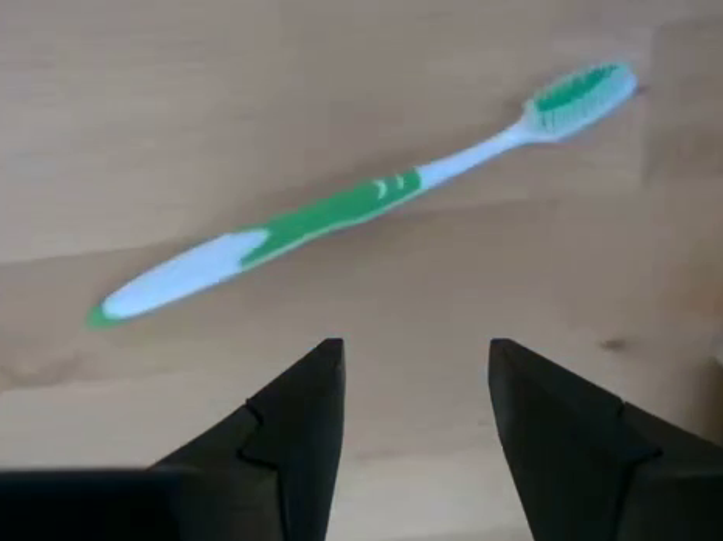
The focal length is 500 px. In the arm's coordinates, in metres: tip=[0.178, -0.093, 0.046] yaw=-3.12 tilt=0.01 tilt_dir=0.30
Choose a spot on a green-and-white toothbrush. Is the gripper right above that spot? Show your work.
Green-and-white toothbrush: at (363, 199)
Spot straight below the gripper: (409, 263)
Offset right in the image ≈ -0.015 m
Offset up in the image ≈ 0.022 m
Image right, in the arm's axes = (cos(yaw), sin(yaw)) = (cos(-3.12), sin(-3.12)) = (-1.000, -0.022)
Image up, in the arm's axes = (-sin(yaw), cos(yaw)) = (0.022, -1.000)
Move = offset right · image right + offset up · image up = -0.015 · (-1.000, -0.022) + 0.022 · (0.022, -1.000) = (0.015, -0.022) m
New position = tip + move = (0.178, -0.093) + (0.015, -0.022) = (0.193, -0.115) m
Length of the move = √(0.015² + (-0.022)²) = 0.027 m
Lined up (within 0.02 m)? 0.027 ≥ 0.02, so no
